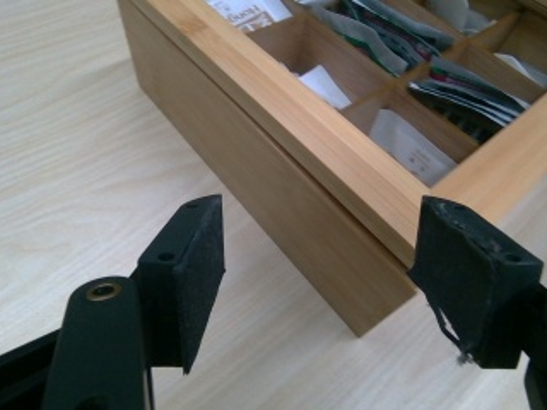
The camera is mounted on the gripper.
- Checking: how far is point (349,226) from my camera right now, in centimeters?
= 14.2
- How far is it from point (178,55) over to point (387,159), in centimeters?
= 11.9
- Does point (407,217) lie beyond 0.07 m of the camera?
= yes
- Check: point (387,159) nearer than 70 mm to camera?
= no
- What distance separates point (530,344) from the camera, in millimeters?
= 67
